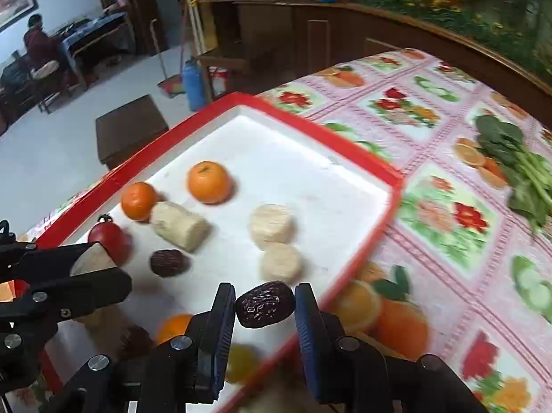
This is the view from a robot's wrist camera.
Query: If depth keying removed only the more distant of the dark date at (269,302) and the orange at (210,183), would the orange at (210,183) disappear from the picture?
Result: Yes.
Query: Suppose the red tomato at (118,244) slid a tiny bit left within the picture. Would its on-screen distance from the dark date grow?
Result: Yes.
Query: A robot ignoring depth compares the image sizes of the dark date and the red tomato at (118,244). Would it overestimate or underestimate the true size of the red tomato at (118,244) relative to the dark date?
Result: Underestimate.
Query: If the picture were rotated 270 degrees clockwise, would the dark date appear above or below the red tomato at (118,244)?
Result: Above.
